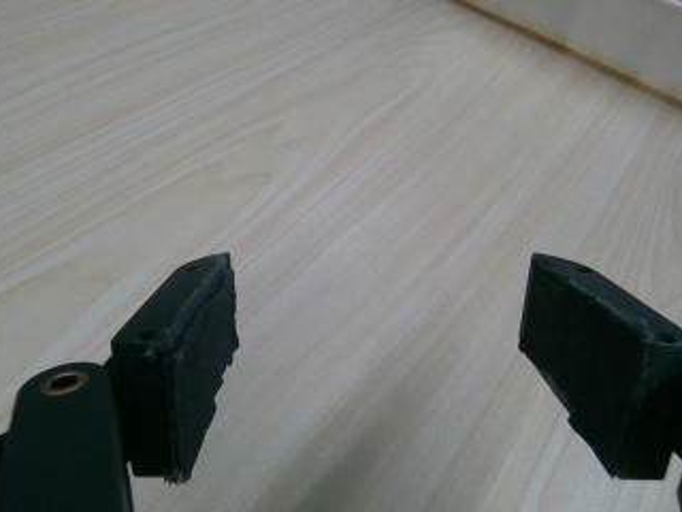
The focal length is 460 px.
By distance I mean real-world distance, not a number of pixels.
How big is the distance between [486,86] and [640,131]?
91 mm

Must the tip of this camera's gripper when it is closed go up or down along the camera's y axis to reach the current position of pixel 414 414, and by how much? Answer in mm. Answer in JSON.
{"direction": "down", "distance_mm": 45}

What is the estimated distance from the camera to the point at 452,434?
15.0cm

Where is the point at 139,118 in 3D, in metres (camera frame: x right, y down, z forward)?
(-0.101, -0.069, 0.232)

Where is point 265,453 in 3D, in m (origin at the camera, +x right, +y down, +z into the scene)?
(-0.023, 0.060, 0.141)

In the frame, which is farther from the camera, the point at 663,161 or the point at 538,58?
the point at 538,58

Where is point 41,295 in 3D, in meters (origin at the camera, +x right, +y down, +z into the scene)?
(-0.109, 0.014, 0.167)

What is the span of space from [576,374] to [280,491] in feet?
0.30

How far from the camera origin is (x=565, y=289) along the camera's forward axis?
0.09m

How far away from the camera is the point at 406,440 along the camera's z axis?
147 mm

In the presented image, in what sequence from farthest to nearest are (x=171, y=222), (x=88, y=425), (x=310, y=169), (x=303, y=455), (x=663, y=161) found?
(x=663, y=161) > (x=310, y=169) > (x=171, y=222) > (x=303, y=455) > (x=88, y=425)

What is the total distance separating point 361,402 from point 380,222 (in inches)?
3.18

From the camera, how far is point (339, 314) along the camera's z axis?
0.17 metres

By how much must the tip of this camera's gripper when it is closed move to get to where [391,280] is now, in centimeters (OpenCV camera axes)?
(1.1, 0.2, 7.2)

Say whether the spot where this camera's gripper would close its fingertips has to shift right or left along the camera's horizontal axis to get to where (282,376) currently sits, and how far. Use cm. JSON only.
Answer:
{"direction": "left", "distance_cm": 2.9}

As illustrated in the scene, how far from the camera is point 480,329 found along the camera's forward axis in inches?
6.88

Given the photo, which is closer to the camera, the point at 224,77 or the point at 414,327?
the point at 414,327

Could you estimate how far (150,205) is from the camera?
198 millimetres

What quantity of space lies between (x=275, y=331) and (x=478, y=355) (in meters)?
0.07

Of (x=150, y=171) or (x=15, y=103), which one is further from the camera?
(x=15, y=103)

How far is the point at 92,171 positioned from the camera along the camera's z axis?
207 millimetres

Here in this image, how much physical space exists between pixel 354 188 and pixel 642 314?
0.15m

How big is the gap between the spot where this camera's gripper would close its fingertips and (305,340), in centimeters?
6.1

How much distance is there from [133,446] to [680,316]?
206 mm

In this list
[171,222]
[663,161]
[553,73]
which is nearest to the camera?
[171,222]

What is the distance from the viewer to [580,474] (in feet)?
0.48

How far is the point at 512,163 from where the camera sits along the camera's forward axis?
9.32 inches
